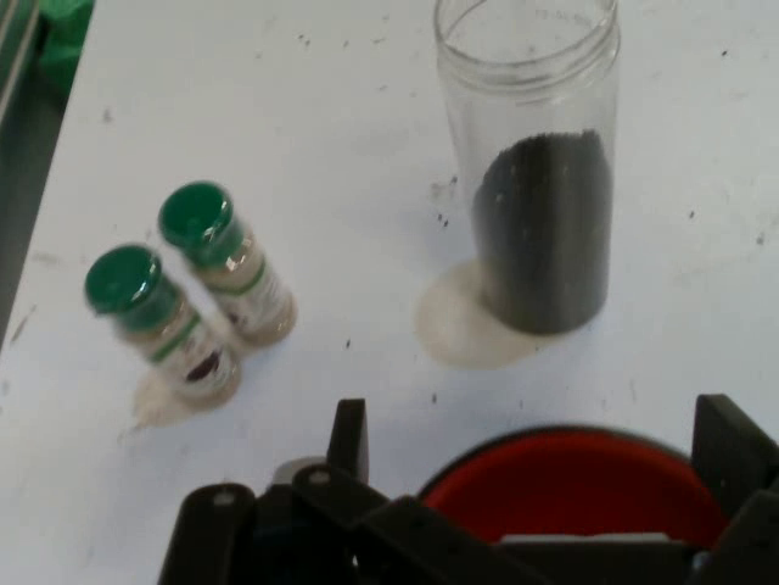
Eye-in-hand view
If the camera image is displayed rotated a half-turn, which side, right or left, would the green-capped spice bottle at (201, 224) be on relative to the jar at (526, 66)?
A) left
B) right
B) right
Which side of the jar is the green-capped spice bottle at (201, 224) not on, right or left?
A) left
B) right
B) right
